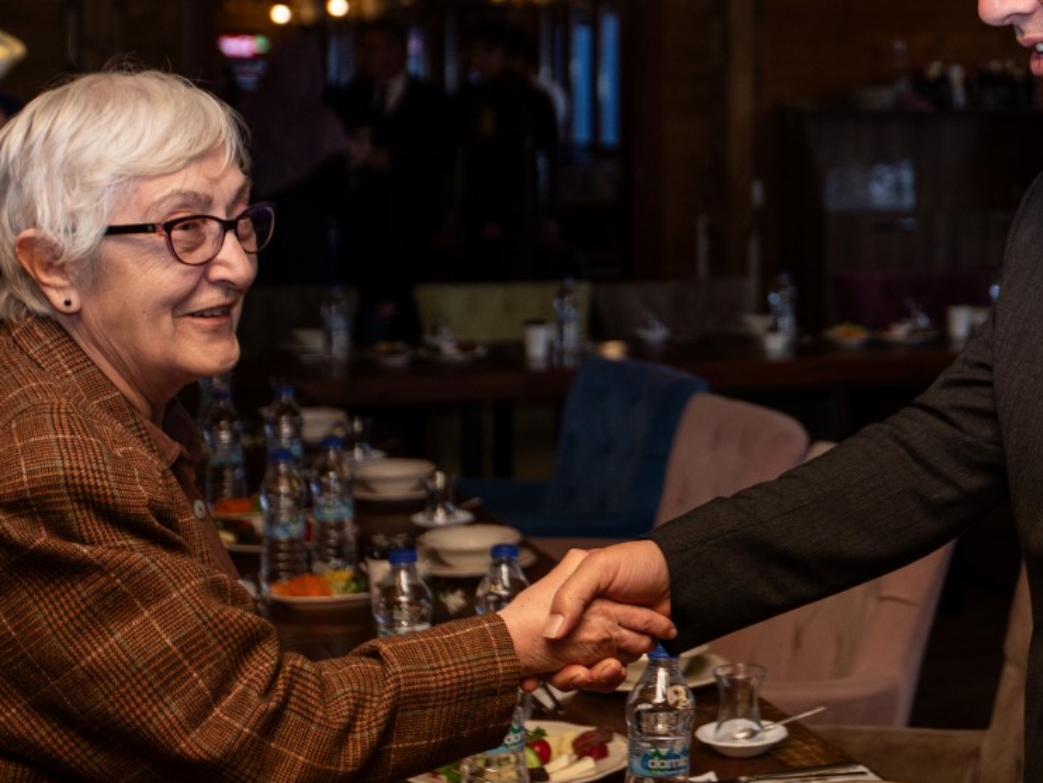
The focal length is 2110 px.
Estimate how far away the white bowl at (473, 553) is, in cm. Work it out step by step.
Opposite edges: (419, 541), (521, 541)
Actual size ≈ 18.0 cm
Apparent size = 521 − 419 = 102 px
Depth = focal length × actual size ÷ apparent size = 2110 × 18.0 ÷ 102 = 372.4 cm
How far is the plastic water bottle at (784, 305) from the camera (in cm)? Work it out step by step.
Opposite edges: (785, 271), (787, 337)
Actual size ≈ 23.2 cm
Apparent size = √((787 − 785)² + (337 − 271)²) = 66 px
Depth = focal length × actual size ÷ apparent size = 2110 × 23.2 ÷ 66 = 741.7 cm
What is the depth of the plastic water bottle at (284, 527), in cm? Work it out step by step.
Opposite edges: (271, 444), (270, 592)
Actual size ≈ 25.7 cm
Apparent size = √((271 − 270)² + (592 − 444)²) = 148 px
Depth = focal length × actual size ÷ apparent size = 2110 × 25.7 ÷ 148 = 366.4 cm
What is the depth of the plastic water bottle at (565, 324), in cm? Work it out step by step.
Opposite edges: (573, 279), (562, 368)
Actual size ≈ 29.6 cm
Apparent size = √((573 − 562)² + (368 − 279)²) = 90 px
Depth = focal length × actual size ÷ apparent size = 2110 × 29.6 ÷ 90 = 694.0 cm
